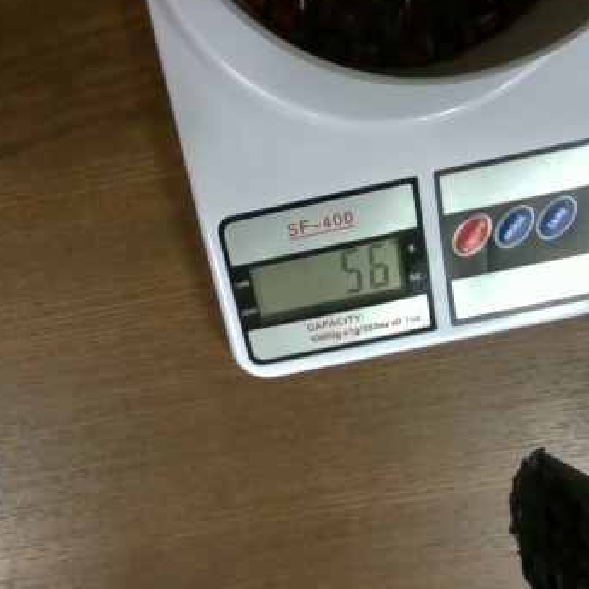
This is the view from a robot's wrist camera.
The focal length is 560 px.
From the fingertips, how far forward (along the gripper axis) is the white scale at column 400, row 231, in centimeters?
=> 10.7 centimeters
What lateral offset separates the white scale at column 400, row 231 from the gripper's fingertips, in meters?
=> Right 0.047 meters
